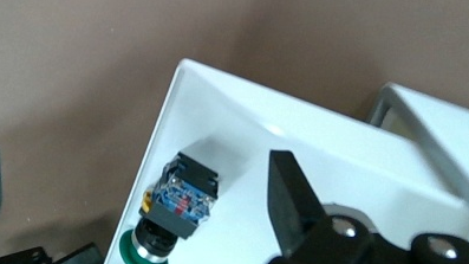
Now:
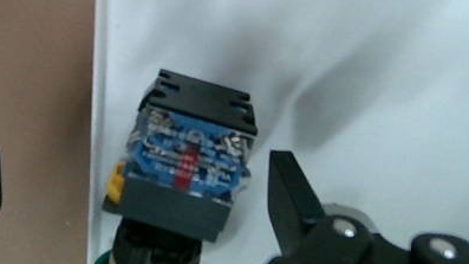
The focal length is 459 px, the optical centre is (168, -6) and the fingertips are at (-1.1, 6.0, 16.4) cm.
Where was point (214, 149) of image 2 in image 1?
[197, 201]
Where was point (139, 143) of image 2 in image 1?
[165, 189]
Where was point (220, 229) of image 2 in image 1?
[189, 235]
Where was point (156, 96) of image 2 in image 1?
[176, 170]
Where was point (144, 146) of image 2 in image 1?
[166, 191]
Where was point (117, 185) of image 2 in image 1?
[147, 203]
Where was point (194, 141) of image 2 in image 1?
[189, 195]
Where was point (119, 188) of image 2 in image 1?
[148, 206]
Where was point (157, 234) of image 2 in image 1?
[160, 230]
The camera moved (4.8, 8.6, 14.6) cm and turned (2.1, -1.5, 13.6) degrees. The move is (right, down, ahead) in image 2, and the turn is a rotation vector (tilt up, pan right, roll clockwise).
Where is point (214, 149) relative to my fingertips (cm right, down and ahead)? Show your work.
Match in image 1: (197, 201)
Lens distortion: small
Without the rotation = (197, 201) rotated by (-2.1, 1.5, -13.6) degrees = (260, 208)
Parallax in y = 208 - 149 = 59 px
Pixels from centre = 208 - (-6) = 214 px
Depth = (focal length · move down - pixels from centre · move ahead) / parallax = (459 · 8.6 - 214 · 14.6) / 59 = (3947.4 - 3124.4) / 59 = 823 / 59 = 13.9 cm
Right of the camera = (x - centre x) · depth / focal length = (214 - 168) · 13.9 / 459 = 1.4 cm
Down from the camera = (y - centre y) · depth / focal length = (149 - (-6)) · 13.9 / 459 = 4.7 cm
From the fingertips = (right, down, depth) - fingertips = (1.4, 4.7, 13.9) - (-1.1, 6.0, 16.4) = (2.5, -1.3, -2.5) cm
Between the fingers? maybe
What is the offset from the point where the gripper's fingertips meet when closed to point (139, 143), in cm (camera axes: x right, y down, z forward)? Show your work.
Match in image 1: (165, 189)
Lens distortion: small
Without the rotation = (165, 189) rotated by (-2.1, 1.5, -13.6) degrees = (226, 203)
Parallax in x = 226 - 139 = 87 px
Pixels from centre = 226 - 168 = 58 px
Depth = (focal length · move right - pixels from centre · move ahead) / parallax = (459 · 4.8 - 58 · 14.6) / 87 = (2203.2 - 846.8) / 87 = 1356.4 / 87 = 15.6 cm
Right of the camera = (x - centre x) · depth / focal length = (139 - 168) · 15.6 / 459 = -1.0 cm
Down from the camera = (y - centre y) · depth / focal length = (143 - (-6)) · 15.6 / 459 = 5.1 cm
From the fingertips = (right, down, depth) - fingertips = (-1.0, 5.1, 15.6) - (-1.1, 6.0, 16.4) = (0.1, -0.9, -0.8) cm
Between the fingers? maybe
